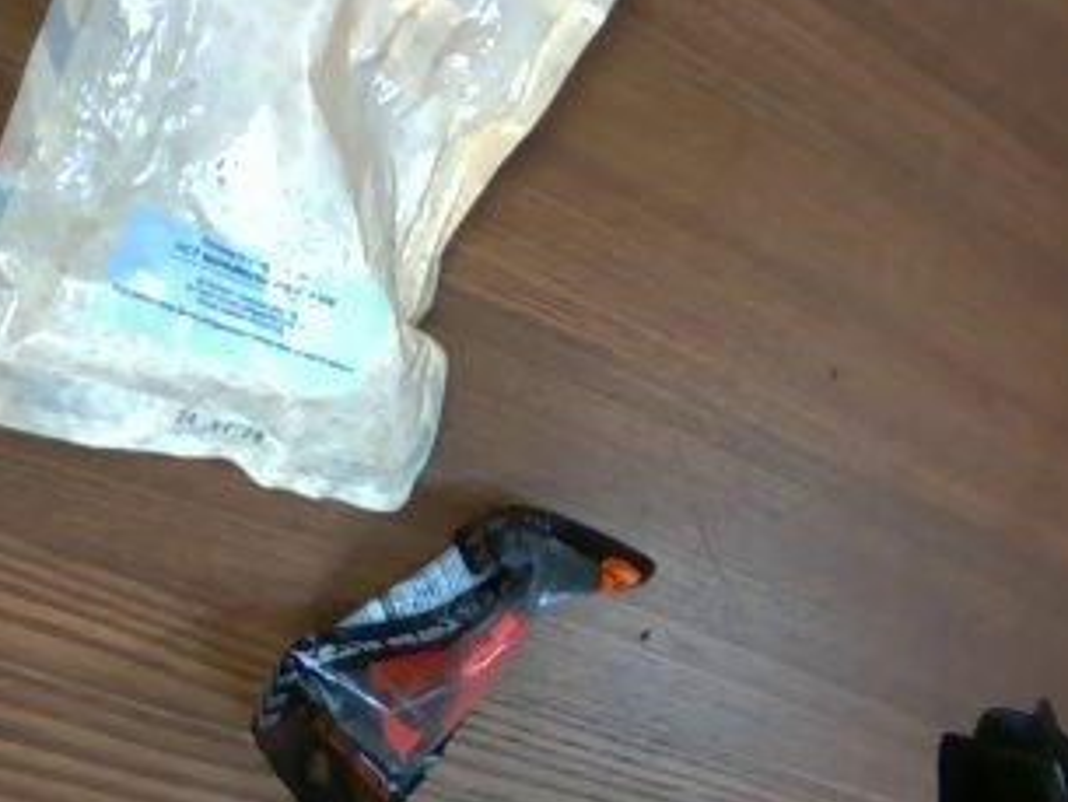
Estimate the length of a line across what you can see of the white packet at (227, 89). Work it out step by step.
Physical size: about 13.4 cm
Endpoints: (45, 22), (486, 184)
Size in pixels = sqrt((486 - 45)^2 + (184 - 22)^2) = 470 px
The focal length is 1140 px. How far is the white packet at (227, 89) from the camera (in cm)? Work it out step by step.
Depth = focal length * physical size / size in pixels = 1140 * 13.4 / 470 = 32.5 cm
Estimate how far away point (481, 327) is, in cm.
37.5
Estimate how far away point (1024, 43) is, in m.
0.462
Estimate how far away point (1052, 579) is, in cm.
48.3
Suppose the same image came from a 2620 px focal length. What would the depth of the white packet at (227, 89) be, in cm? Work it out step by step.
Depth = focal length * physical size / size in pixels = 2620 * 13.4 / 470 = 74.7 cm
